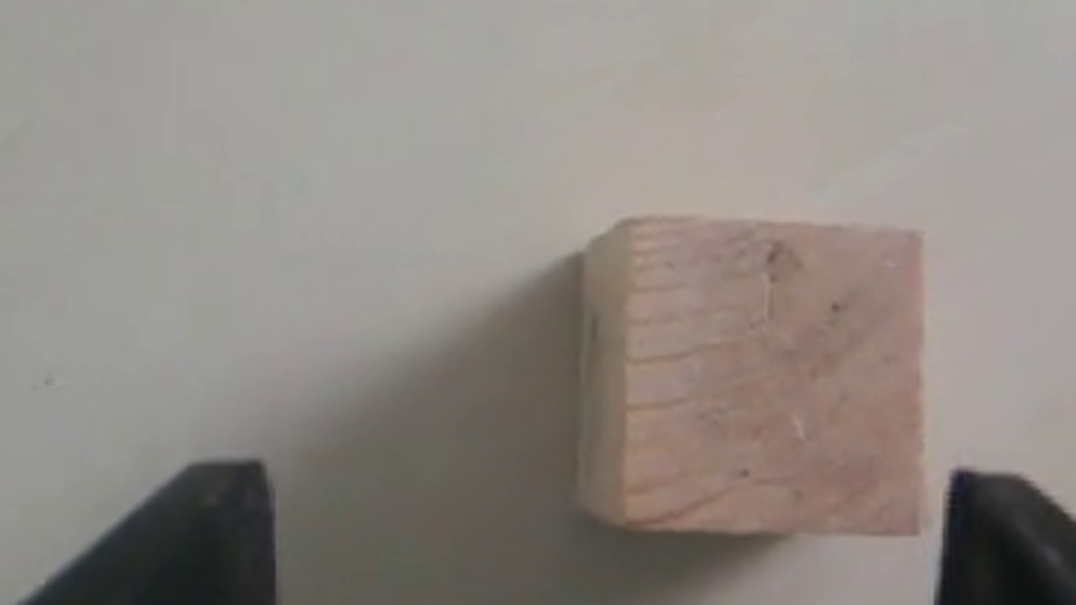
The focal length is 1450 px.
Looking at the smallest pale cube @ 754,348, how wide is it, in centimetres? 4.5 cm
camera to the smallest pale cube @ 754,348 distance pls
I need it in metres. 0.180 m
